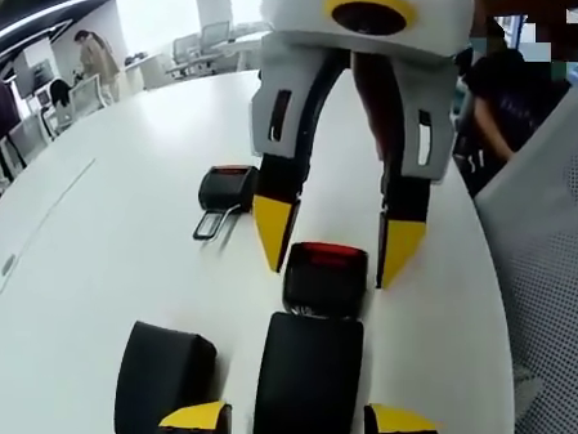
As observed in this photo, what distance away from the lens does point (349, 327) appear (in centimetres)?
13.1

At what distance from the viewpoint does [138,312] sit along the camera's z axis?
0.594 feet

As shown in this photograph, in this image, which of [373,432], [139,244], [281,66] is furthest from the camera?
[139,244]

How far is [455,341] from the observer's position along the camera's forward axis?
147 mm

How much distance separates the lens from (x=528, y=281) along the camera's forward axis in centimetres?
16.6

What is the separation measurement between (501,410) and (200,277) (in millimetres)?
244

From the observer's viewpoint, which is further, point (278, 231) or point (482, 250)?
point (482, 250)

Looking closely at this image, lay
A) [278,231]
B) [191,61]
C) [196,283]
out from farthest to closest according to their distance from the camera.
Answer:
[191,61], [196,283], [278,231]

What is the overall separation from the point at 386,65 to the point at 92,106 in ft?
11.79

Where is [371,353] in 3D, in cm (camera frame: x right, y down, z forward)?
(5.2, 8.3, 14.9)

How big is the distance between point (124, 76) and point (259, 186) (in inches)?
163.17

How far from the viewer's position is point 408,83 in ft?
0.38

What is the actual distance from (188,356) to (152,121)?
499 millimetres

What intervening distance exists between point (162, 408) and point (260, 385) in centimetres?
5.7

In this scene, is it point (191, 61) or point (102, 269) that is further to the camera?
point (191, 61)

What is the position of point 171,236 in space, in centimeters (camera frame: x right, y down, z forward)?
(-10.7, 1.4, 23.6)

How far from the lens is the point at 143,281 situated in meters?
0.20

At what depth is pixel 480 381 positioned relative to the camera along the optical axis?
123mm

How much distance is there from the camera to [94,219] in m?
0.27

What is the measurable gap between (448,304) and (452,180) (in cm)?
16.5

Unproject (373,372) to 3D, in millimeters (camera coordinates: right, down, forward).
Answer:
(52, 92, 140)

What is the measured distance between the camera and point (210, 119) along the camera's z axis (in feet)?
1.41
